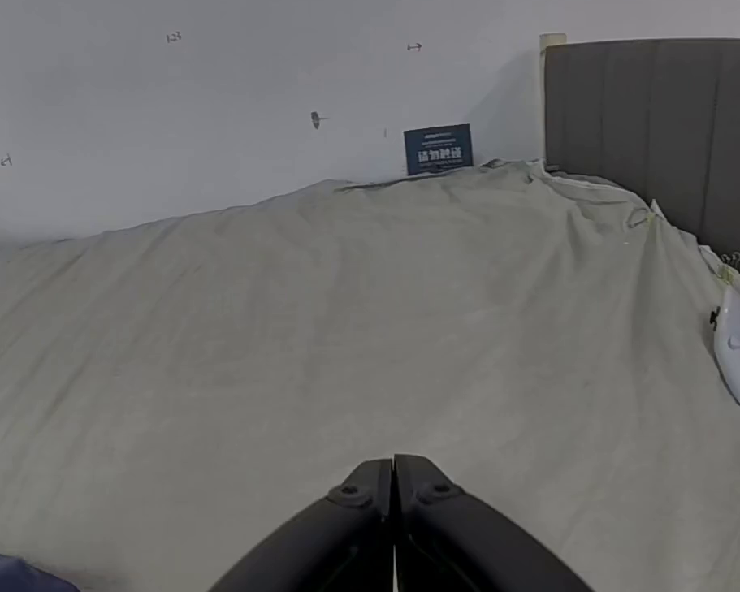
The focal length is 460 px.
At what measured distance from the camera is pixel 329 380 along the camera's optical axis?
1.468ft

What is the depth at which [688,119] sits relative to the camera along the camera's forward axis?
1.620 ft

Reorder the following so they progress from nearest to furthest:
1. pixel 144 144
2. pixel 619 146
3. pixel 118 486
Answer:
pixel 118 486 → pixel 619 146 → pixel 144 144

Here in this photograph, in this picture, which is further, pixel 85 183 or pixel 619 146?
pixel 85 183

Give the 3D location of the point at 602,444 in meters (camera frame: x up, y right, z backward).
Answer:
(-0.119, 0.178, -0.319)

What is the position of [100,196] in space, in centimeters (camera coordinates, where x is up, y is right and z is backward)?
(26.9, -77.8, -116.6)

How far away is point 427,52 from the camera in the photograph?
105.1cm

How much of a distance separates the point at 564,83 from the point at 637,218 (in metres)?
0.439

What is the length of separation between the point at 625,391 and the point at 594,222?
14.24 inches

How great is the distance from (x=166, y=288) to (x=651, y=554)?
27.87 inches

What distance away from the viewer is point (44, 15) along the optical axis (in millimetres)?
918

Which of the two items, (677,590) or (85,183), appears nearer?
(677,590)

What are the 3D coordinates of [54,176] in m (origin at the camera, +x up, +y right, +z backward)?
(0.329, -0.931, -1.127)

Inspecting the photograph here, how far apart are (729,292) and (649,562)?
27.0 cm

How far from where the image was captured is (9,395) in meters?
0.470

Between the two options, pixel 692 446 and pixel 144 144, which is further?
pixel 144 144

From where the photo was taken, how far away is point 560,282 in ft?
1.714

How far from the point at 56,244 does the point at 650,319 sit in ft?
4.447

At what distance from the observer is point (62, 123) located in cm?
106.2

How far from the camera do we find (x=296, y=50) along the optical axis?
1.035m

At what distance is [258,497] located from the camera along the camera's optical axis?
33.6 cm

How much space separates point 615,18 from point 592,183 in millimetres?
683

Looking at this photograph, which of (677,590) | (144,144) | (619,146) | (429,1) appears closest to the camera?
(677,590)
